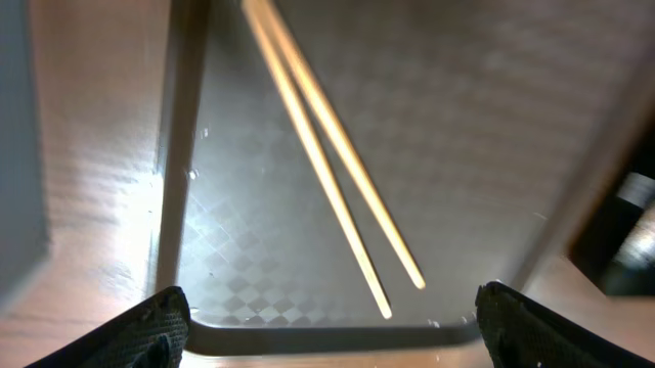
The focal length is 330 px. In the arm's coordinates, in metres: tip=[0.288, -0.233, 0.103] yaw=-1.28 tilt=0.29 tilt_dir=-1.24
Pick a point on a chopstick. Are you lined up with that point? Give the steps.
Chopstick: pixel (292, 101)
Where the gripper would land: (275, 165)
Gap right in the image: about 0.012 m
Gap up in the image: about 0.035 m
Image right, in the arm's axes = (cos(yaw), sin(yaw)) = (cos(-1.28), sin(-1.28)) = (0.287, -0.958)
Image up, in the arm's axes = (-sin(yaw), cos(yaw)) = (0.958, 0.287)
Move = gap right * image right + gap up * image up = 0.012 * (0.287, -0.958) + 0.035 * (0.958, 0.287) = (0.037, -0.001) m
Goal = tip + move = (0.288, -0.233) + (0.037, -0.001) = (0.325, -0.234) m
Distance to move = sqrt(0.037^2 + (-0.001)^2) = 0.037 m
Lined up (within 0.02 m)? 0.037 >= 0.02, so no
